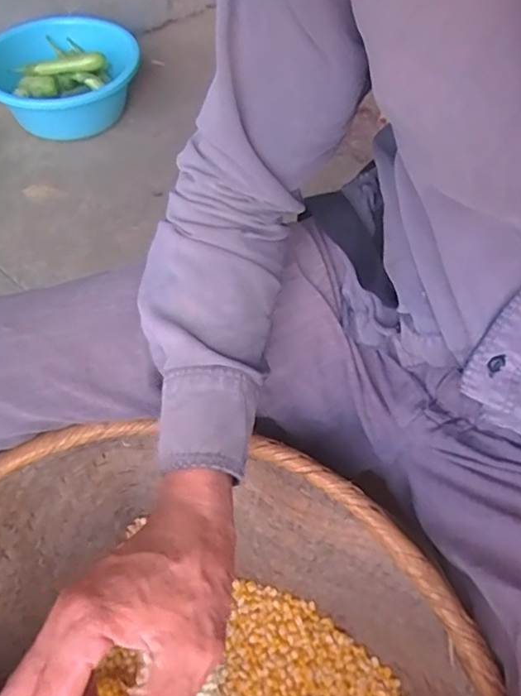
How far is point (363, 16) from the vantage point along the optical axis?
0.257 meters

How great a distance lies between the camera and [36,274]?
104.1 centimetres

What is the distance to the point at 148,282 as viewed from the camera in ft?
1.285

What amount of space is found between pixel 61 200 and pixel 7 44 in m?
0.499

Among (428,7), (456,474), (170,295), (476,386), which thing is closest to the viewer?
(428,7)

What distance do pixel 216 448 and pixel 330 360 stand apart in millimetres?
167

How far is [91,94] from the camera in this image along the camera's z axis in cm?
115.9

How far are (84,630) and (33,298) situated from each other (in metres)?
0.229

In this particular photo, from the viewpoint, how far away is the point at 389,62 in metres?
0.261

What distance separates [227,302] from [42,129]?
104.9 centimetres

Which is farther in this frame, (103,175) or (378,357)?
(103,175)

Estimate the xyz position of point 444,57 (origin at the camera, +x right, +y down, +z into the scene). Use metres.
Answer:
(0.078, -0.124, 0.237)

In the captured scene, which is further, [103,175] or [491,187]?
[103,175]

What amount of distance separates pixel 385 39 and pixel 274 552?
0.516 metres

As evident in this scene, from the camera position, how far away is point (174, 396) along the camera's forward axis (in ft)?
1.160

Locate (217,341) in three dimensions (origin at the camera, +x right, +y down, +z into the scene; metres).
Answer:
(-0.028, -0.005, 0.362)

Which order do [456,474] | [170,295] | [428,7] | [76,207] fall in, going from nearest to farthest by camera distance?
1. [428,7]
2. [170,295]
3. [456,474]
4. [76,207]

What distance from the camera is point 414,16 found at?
0.235 meters

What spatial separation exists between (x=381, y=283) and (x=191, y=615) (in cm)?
27.2

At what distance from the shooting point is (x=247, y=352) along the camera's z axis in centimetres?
37.6

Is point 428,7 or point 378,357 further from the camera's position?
point 378,357

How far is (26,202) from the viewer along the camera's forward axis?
1.127 metres

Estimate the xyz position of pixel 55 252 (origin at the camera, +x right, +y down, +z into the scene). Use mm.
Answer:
(-406, -190, 1073)
